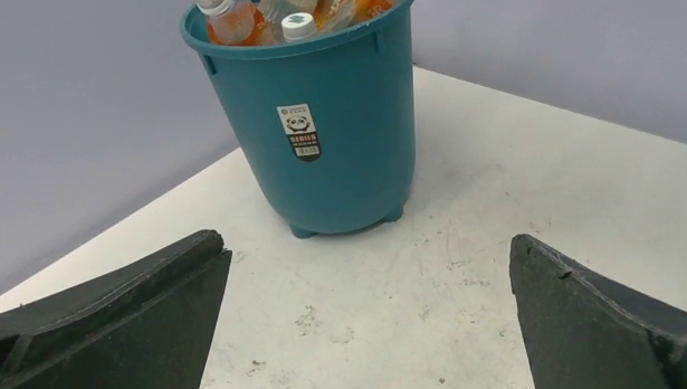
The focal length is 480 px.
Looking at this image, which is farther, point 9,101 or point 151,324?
point 9,101

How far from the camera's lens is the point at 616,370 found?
7.7cm

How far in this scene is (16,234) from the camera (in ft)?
2.116

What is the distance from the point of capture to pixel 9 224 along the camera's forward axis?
25.01 inches

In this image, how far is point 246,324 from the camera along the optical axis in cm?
54.1

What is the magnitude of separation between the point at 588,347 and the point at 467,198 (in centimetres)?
55.0

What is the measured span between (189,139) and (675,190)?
683mm

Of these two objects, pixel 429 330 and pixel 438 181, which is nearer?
pixel 429 330

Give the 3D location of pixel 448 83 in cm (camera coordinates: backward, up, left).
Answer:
(-85.5, 20.0, -19.0)

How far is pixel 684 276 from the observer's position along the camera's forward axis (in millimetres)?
477

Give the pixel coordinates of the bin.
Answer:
[341,164]

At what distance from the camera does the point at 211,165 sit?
30.91 inches

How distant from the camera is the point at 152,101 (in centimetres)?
70.2

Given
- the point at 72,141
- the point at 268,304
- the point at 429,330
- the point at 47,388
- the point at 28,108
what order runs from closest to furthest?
the point at 47,388, the point at 429,330, the point at 268,304, the point at 28,108, the point at 72,141

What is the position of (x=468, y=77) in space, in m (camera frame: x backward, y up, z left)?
(-0.910, 0.225, -0.242)

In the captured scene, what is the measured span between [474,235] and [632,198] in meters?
0.205

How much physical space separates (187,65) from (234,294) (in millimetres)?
348

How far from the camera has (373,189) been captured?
55.2 centimetres
